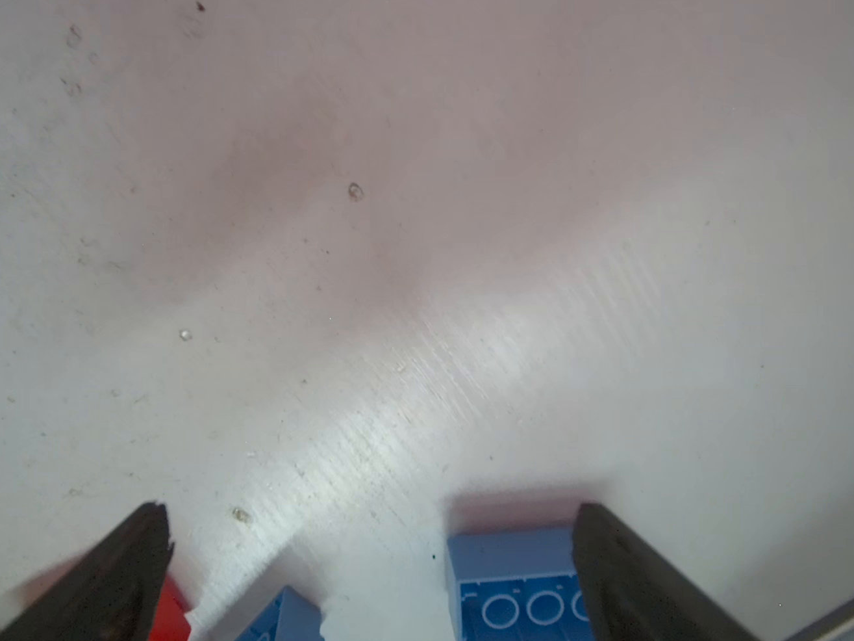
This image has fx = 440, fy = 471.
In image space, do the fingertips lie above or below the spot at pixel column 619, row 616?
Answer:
above
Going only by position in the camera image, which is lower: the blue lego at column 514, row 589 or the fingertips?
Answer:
the blue lego at column 514, row 589
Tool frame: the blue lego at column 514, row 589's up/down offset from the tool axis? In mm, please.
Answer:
down: 75 mm
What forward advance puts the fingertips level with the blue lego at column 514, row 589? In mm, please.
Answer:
30 mm
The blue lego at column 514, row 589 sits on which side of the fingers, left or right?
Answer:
right
